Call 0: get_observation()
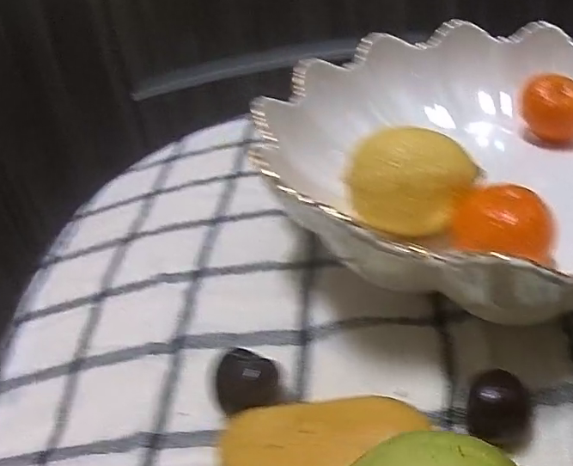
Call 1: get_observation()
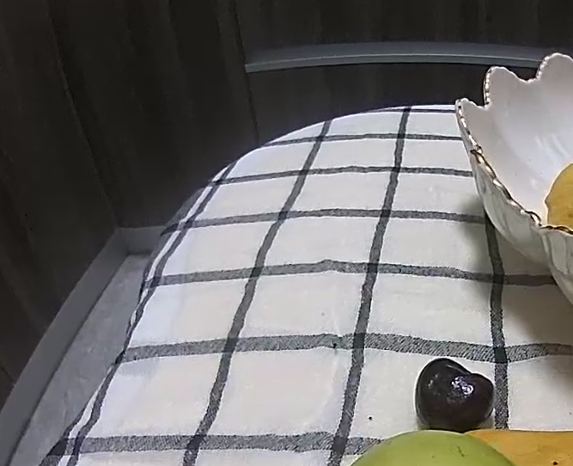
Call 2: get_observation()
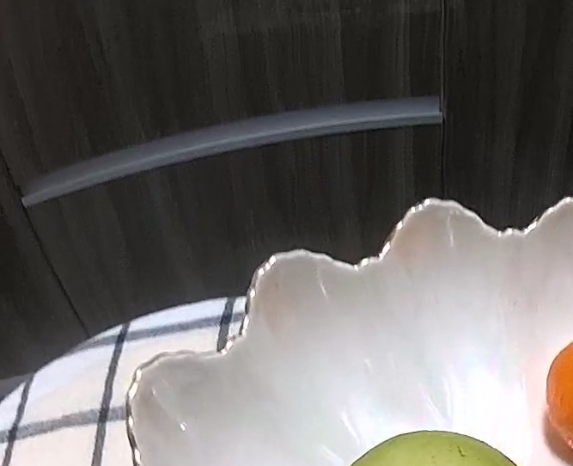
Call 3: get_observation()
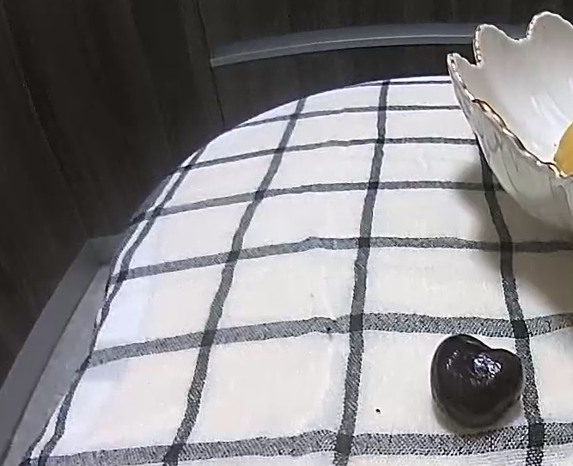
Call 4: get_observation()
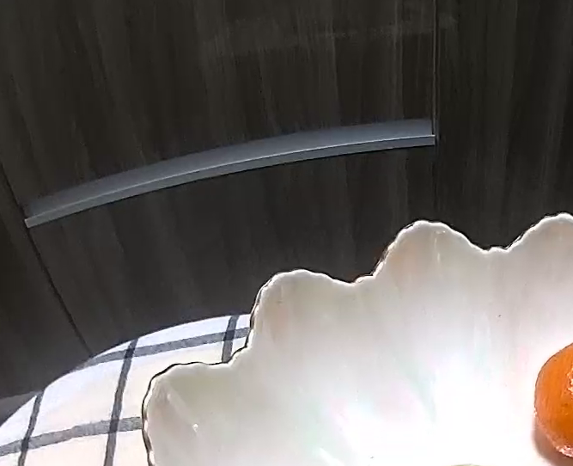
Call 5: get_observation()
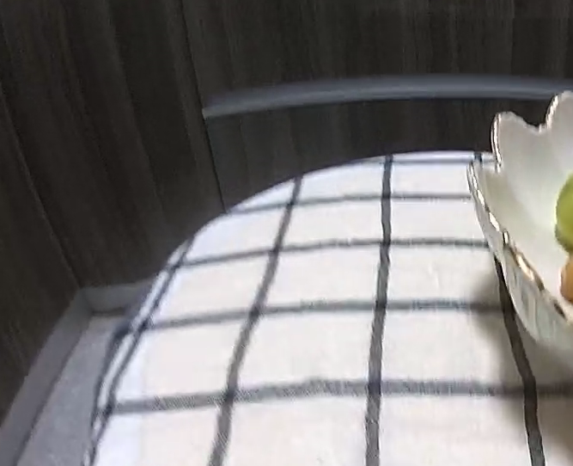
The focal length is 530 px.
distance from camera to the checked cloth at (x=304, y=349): 233 mm
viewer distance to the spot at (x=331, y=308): 254 mm
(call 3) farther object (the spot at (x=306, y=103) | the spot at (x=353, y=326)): the spot at (x=306, y=103)
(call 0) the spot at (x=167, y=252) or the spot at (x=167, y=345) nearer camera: the spot at (x=167, y=345)
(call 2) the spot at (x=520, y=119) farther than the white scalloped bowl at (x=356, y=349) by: 451 mm
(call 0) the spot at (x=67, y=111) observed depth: 932 mm
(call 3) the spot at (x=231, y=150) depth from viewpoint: 358 mm
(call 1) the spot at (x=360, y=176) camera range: 353 mm
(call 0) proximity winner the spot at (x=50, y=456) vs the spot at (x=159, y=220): the spot at (x=50, y=456)
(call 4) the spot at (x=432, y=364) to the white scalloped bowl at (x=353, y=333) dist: 37 mm
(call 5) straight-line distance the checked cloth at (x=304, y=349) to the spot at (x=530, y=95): 648 mm
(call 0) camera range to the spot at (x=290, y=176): 251 mm
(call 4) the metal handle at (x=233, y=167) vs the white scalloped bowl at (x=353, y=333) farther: the metal handle
